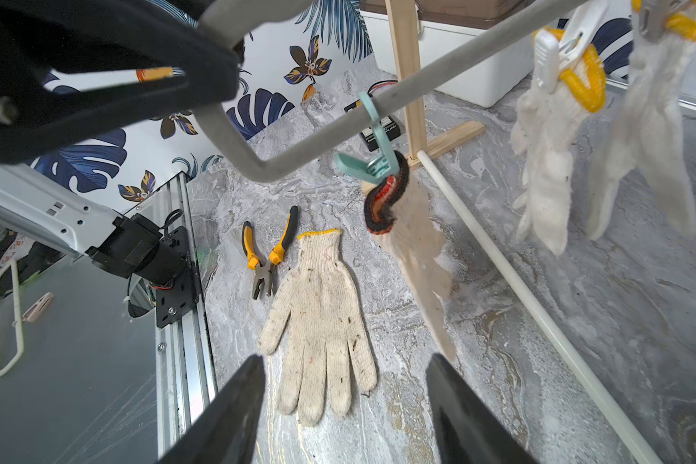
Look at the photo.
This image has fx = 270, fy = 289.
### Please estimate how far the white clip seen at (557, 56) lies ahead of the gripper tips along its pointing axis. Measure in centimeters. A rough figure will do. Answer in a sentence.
Moving straight along its axis, the tool tip reaches the level of the white clip seen at (557, 56) after 18cm.

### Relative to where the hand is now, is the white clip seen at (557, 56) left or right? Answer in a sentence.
Relative to the gripper, the white clip seen at (557, 56) is on the right.

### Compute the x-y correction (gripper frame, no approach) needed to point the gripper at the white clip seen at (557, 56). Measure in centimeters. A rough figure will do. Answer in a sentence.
The sideways and vertical offset from the gripper's axis to the white clip seen at (557, 56) is 16cm right and 10cm up.

